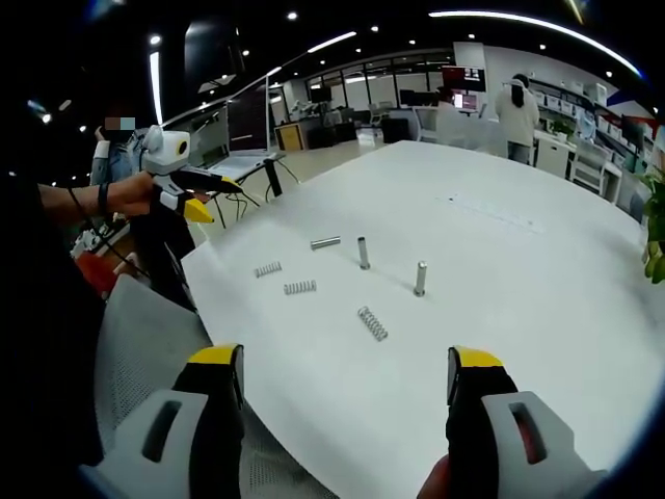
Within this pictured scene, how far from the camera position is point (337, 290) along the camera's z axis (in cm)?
33.4

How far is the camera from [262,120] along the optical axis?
0.497 meters

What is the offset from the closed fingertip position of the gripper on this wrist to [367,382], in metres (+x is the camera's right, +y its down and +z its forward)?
(0.025, 0.082, 0.092)

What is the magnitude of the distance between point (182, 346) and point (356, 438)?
0.280m

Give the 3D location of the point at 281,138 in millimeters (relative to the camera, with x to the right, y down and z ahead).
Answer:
(-1517, -2908, 4866)

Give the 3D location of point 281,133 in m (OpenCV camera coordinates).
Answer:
(-1.503, -3.010, 4.768)

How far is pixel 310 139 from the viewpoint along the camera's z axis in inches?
184.25

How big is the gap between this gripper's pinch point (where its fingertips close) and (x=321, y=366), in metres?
0.140

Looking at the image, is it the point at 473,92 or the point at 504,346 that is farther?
the point at 473,92

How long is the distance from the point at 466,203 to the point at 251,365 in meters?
0.554

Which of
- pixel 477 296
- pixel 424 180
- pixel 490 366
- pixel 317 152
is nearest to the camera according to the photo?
pixel 490 366

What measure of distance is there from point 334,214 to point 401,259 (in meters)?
0.223

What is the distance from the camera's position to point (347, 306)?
0.308 meters

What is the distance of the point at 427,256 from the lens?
0.356m

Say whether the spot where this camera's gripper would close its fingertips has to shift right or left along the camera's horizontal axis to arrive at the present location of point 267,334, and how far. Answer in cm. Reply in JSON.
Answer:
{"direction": "left", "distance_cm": 11.0}

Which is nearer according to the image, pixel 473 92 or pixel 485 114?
pixel 473 92

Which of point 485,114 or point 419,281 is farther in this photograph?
point 485,114

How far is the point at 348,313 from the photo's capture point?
29.8 centimetres

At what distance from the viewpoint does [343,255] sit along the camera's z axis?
39.7cm

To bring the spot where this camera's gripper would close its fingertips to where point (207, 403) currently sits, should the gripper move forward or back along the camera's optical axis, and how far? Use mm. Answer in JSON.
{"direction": "back", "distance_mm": 69}

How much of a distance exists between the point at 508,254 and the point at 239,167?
0.684m

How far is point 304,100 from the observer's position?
16.553ft

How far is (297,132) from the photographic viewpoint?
4.553 meters

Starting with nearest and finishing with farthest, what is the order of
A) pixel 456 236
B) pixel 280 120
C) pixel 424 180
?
pixel 456 236 < pixel 424 180 < pixel 280 120

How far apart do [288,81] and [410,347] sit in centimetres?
685.8

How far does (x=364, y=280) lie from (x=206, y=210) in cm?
25.4

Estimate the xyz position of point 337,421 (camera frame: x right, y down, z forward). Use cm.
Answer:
(-0.4, 17.8, 18.5)
